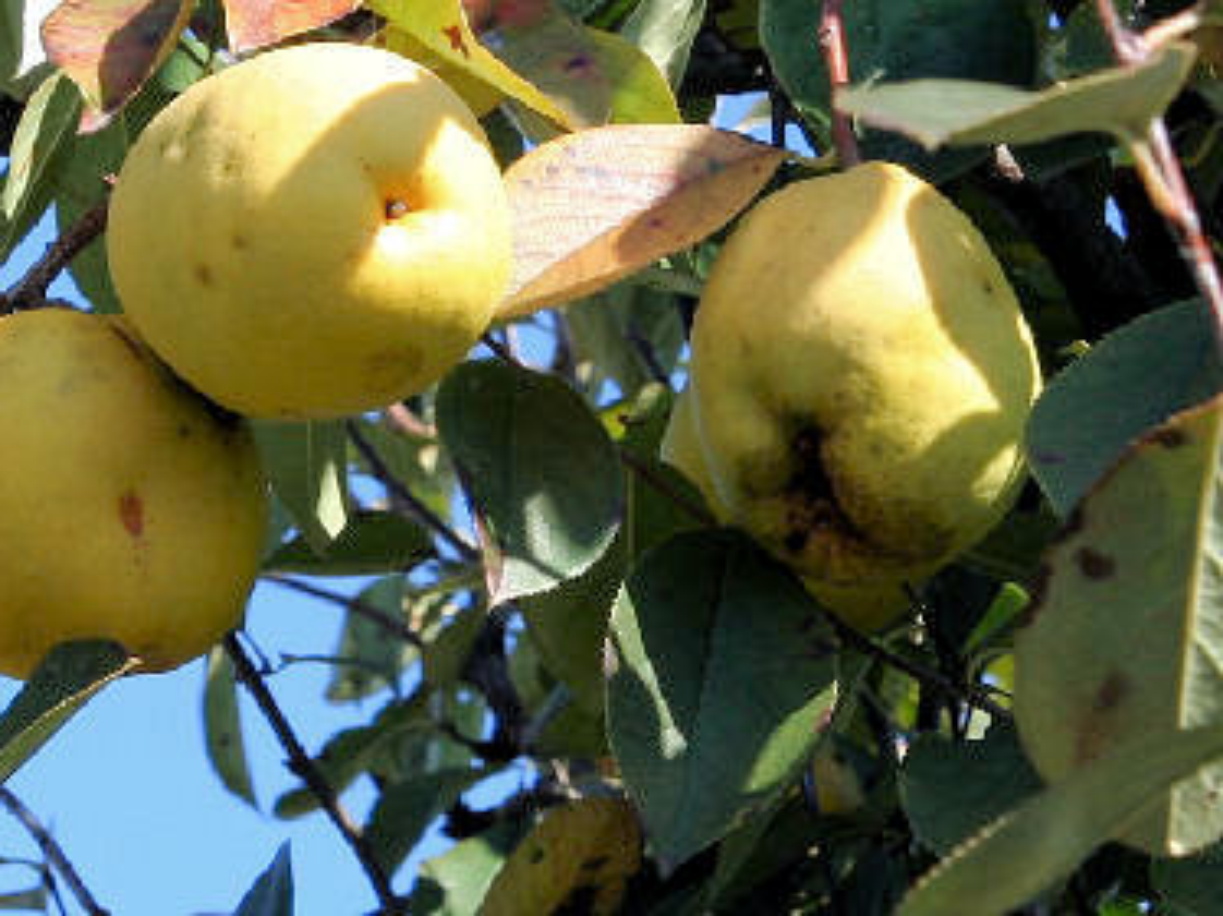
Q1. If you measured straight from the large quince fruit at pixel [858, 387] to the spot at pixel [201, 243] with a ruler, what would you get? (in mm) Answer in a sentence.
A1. The distance from the large quince fruit at pixel [858, 387] to the spot at pixel [201, 243] is 136 mm.

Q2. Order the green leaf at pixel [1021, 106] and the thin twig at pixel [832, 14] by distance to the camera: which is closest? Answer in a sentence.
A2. Of the two, the green leaf at pixel [1021, 106] and the thin twig at pixel [832, 14], the one nearest the camera is the green leaf.

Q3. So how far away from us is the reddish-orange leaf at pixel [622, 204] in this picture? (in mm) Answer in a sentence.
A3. The estimated depth of the reddish-orange leaf at pixel [622, 204] from the camera is 839 mm.

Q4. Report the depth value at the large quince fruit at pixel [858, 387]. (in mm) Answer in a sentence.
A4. The large quince fruit at pixel [858, 387] has a depth from the camera of 785 mm.

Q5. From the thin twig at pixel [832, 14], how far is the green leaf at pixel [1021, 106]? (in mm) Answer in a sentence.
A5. The direct distance between the thin twig at pixel [832, 14] and the green leaf at pixel [1021, 106] works out to 194 mm.

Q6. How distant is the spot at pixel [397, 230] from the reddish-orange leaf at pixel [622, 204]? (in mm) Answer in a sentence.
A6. The distance of the reddish-orange leaf at pixel [622, 204] from the spot at pixel [397, 230] is about 62 mm.

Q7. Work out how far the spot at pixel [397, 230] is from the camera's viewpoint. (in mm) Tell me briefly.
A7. The depth of the spot at pixel [397, 230] is 800 mm.

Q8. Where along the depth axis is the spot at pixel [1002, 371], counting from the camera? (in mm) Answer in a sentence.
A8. From the lens, the spot at pixel [1002, 371] is about 794 mm away.

